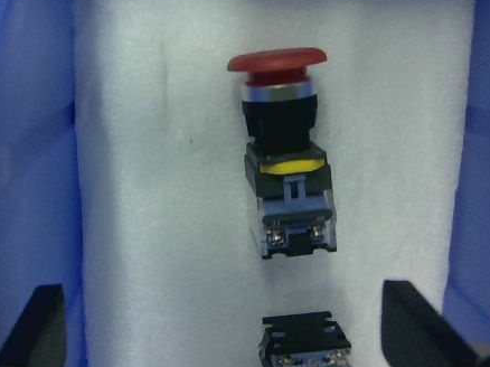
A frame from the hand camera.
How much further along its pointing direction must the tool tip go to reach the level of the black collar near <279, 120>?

43 mm.

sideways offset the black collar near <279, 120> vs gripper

25 mm right.

